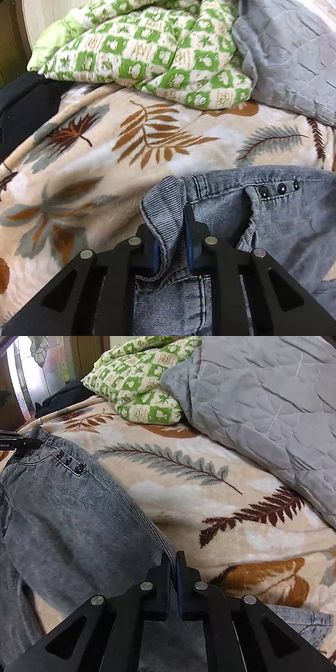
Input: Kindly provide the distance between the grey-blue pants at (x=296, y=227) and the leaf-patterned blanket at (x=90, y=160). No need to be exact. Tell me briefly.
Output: Roughly 28 cm.
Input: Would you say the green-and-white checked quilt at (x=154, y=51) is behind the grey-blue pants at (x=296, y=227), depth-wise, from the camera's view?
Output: Yep.
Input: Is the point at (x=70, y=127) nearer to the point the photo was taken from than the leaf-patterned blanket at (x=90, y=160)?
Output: Nope.
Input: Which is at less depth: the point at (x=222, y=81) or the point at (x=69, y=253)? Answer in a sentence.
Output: The point at (x=69, y=253) is nearer.
